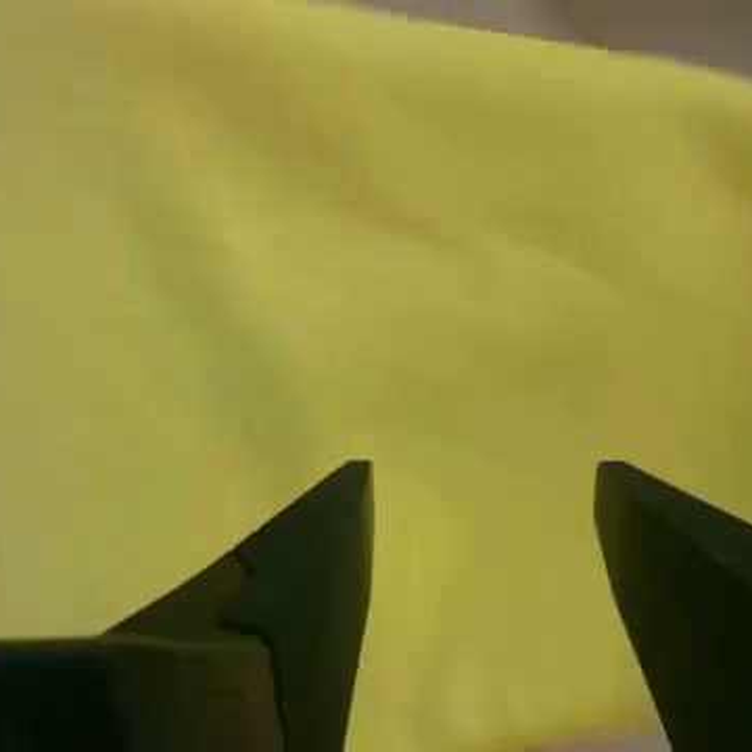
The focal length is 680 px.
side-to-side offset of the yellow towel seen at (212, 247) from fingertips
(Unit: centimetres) Just about 8.1 centimetres to the left.
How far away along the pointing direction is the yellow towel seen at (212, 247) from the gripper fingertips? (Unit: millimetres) 114 millimetres more.
